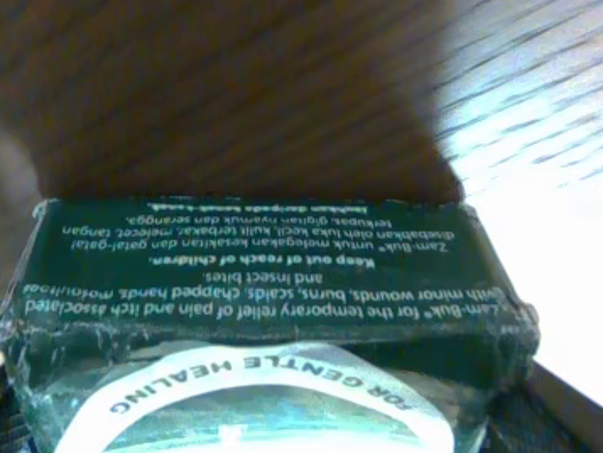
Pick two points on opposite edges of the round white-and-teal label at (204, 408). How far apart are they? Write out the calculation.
Real span ~ 4.2 cm
Edge pixels: (79, 409), (432, 407)
Apparent span = sqrt((432 - 79)**2 + (409 - 407)**2) = 353 px
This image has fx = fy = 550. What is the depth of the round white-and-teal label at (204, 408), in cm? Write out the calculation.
Depth = focal length * real span / apparent span = 550 * 4.2 / 353 = 6.5 cm
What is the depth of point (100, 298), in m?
0.064
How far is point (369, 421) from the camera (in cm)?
6.5
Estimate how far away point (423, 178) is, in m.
0.081
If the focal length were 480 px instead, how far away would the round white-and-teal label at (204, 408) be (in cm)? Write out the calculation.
Depth = focal length * real span / apparent span = 480 * 4.2 / 353 = 5.7 cm
